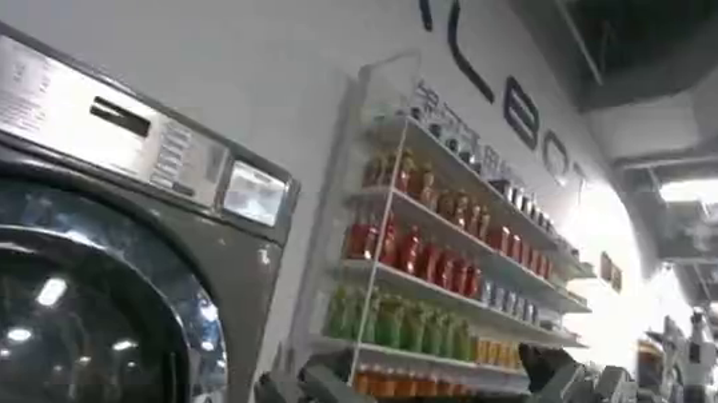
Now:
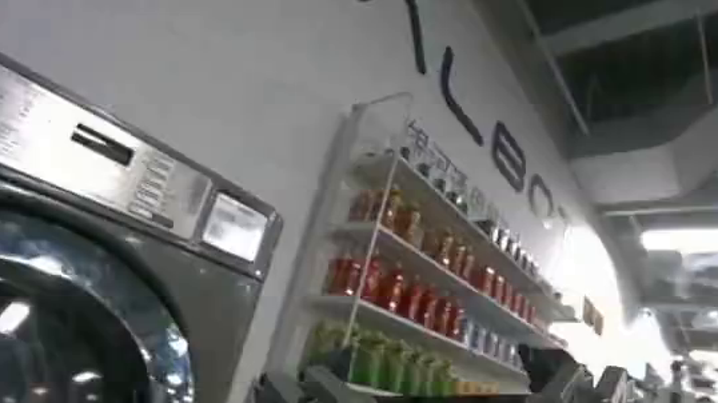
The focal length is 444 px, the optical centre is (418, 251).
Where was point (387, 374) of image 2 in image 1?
[408, 335]
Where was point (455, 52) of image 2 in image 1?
[462, 6]
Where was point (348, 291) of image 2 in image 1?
[367, 255]
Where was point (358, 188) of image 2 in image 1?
[370, 152]
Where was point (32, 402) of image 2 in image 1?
[78, 371]
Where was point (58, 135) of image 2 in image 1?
[76, 109]
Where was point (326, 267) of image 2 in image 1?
[343, 232]
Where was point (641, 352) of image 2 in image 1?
[660, 306]
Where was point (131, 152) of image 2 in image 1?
[148, 124]
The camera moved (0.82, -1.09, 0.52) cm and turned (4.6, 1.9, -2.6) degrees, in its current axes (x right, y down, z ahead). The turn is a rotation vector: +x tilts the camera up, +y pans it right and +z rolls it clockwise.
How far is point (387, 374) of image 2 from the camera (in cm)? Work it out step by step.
Same point in image 1: (408, 335)
Lens distortion: small
With the camera's turn undone = (408, 335) rotated by (-4.6, -1.9, 2.6) degrees = (388, 372)
Parallax in y = 372 - 374 = -2 px, too small to triangulate
Depth ≈ 206.9 cm
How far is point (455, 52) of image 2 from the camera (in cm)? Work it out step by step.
Same point in image 1: (462, 6)
Lens distortion: small
With the camera's turn undone = (462, 6) rotated by (-4.6, -1.9, 2.6) degrees = (456, 53)
Parallax in x = 456 - 455 = 1 px, too small to triangulate
Depth ≈ 298.5 cm
